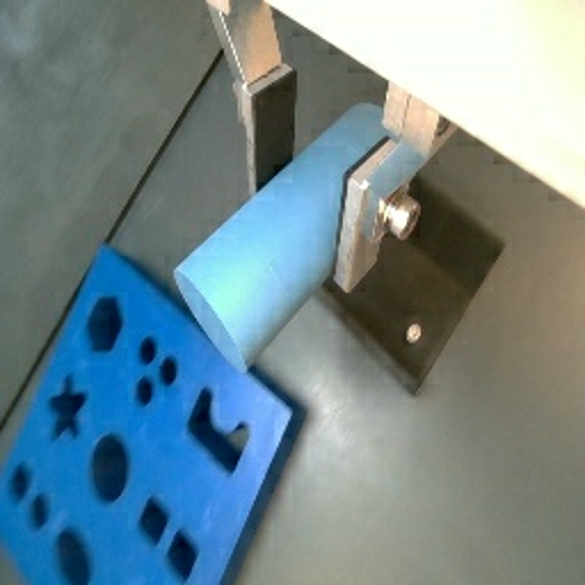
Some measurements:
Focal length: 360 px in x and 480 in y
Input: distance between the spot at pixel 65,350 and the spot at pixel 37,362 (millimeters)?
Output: 106
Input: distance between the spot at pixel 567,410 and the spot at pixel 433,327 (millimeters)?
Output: 101
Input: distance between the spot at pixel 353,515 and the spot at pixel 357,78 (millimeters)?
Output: 299
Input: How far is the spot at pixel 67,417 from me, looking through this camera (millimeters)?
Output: 340
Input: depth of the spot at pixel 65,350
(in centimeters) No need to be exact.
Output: 34
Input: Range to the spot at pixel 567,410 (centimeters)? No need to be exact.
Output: 26
